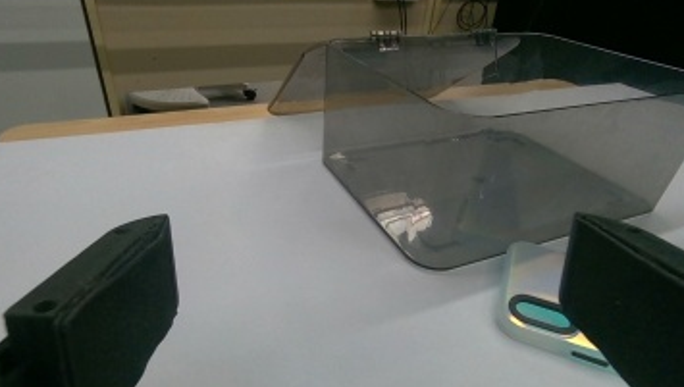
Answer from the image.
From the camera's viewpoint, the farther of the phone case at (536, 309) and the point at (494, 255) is the point at (494, 255).
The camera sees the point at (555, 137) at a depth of 22.8 cm.
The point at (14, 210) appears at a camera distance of 26.6 cm.
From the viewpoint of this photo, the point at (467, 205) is 22.8 cm away.
